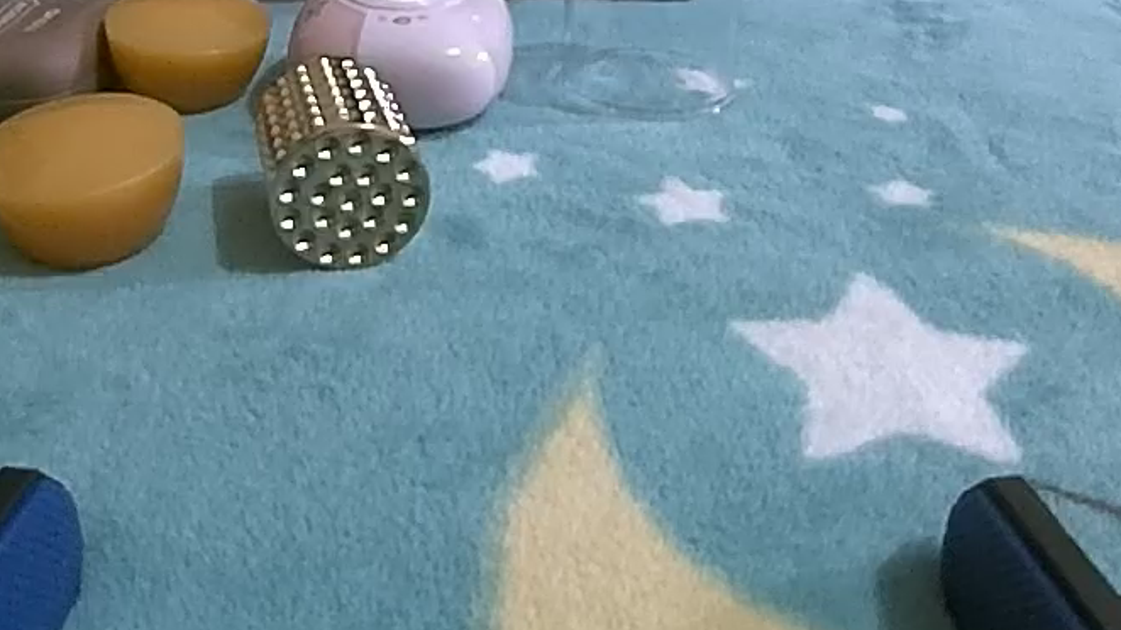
Question: Considering only horizontal position, should the studded silver cylinder be moved right or left to be centred in the frame?
Answer: right

Question: Would the studded silver cylinder turn out narrow enough for fingers spreading to 4 centimeters? Yes or no?
Answer: Yes.

